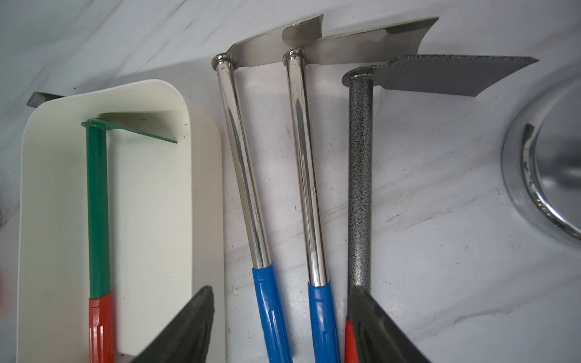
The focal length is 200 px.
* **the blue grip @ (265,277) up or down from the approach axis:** Down
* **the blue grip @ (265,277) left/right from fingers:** Left: 2.1 cm
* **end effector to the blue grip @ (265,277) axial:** 9.9 cm
